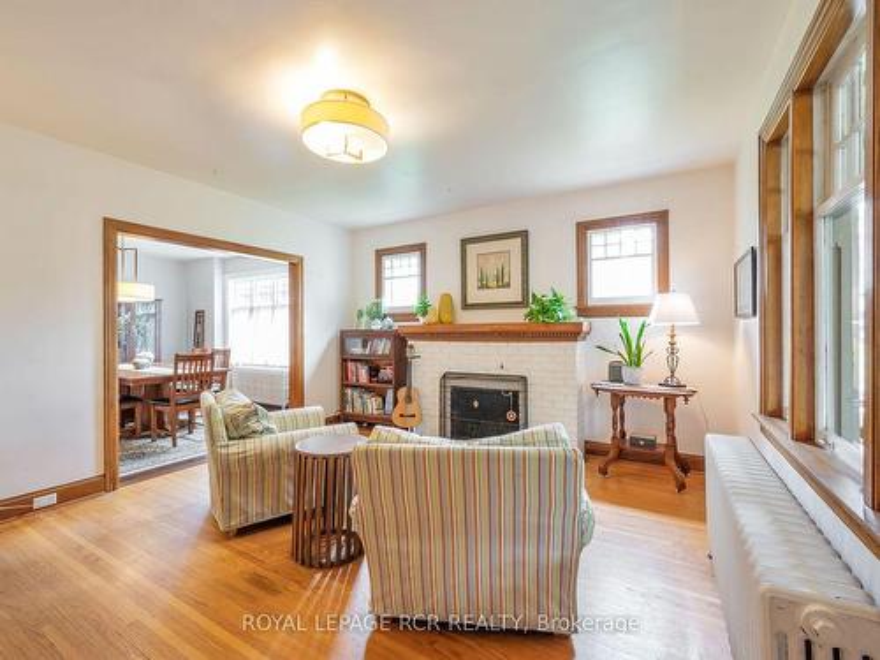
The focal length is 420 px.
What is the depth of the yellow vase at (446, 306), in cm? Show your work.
Endpoints: (446, 292), (446, 324)
Physical span ≈ 35.4 cm
Span in pixels = 324 - 292 = 32 px
Distance from the camera = focal length * physical span / span in pixels = 420 * 35.4 / 32 = 464.6 cm
